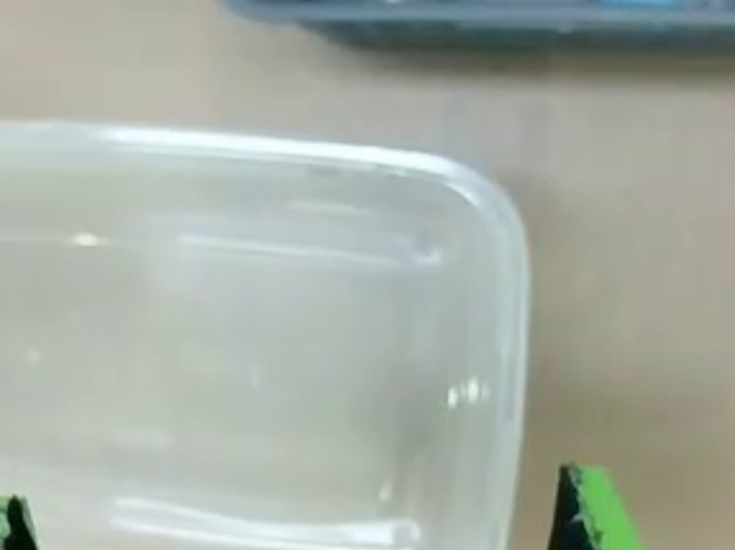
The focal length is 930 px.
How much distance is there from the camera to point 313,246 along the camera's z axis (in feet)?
1.31

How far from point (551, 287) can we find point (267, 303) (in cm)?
12.4

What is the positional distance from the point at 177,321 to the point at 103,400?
55 millimetres

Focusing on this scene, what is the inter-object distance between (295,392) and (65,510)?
0.438 ft

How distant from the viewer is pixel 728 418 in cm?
38.8

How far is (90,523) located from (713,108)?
0.34 m

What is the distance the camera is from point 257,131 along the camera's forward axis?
0.41 m

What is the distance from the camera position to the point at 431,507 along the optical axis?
0.40 m

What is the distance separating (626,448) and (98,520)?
0.25 metres

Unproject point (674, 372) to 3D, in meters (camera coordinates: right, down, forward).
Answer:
(0.134, 0.042, 0.390)

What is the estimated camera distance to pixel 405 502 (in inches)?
15.88

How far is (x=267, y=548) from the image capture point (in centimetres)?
41.4

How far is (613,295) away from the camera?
15.44 inches

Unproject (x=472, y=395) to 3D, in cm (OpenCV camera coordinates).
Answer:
(4.4, 5.0, 38.5)

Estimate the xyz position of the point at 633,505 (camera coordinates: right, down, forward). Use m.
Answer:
(0.121, 0.102, 0.399)

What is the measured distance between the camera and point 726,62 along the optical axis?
1.224ft

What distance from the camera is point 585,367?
1.303ft

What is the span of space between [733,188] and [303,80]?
194 millimetres
